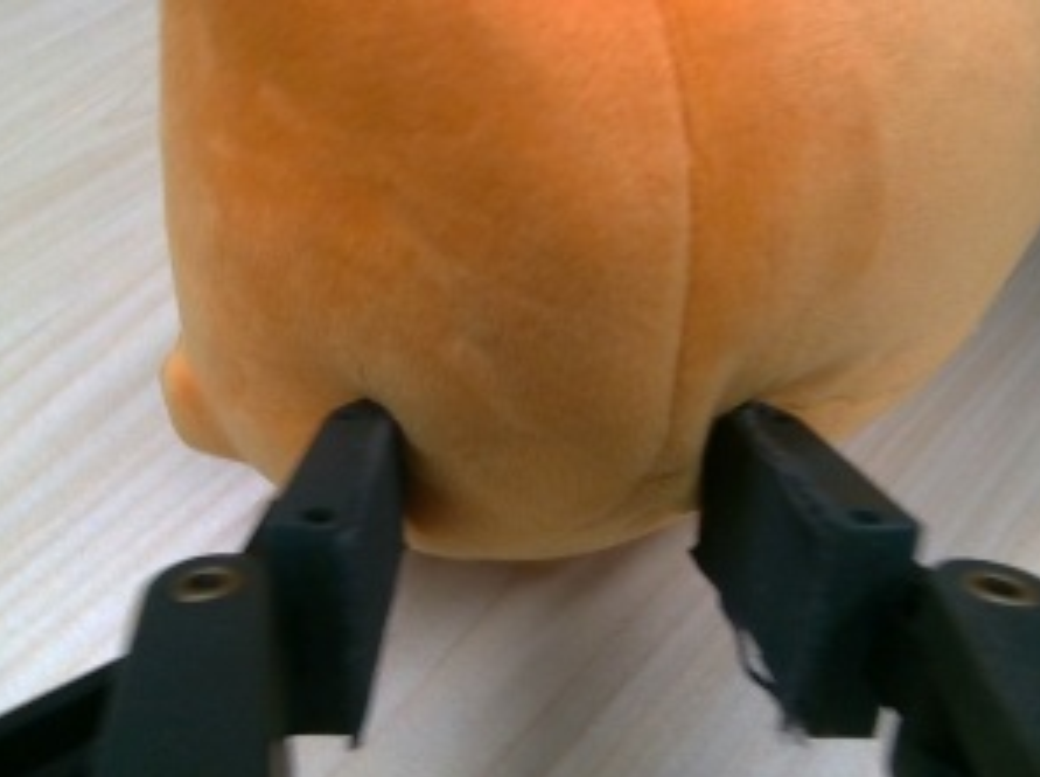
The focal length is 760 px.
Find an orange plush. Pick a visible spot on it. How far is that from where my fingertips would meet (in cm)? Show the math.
Where the fingertips would meet: at (558, 470), depth ~ 11.4 cm
Orange plush: at (562, 222), depth ~ 8.5 cm
Forward = object depth - fingertip depth = 8.5 - 11.4 = -2.9 cm
Right of the fingertips ~ -0.2 cm
Down from the fingertips ~ -3.0 cm
Straight-line distance = sqrt(forward**2 + right**2 + down**2) = sqrt((-2.9)**2 + (-0.2)**2 + (-3.0)**2) = 4.2 cm
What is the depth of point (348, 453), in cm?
8.4
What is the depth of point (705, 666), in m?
0.138
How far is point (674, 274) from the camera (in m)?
0.088
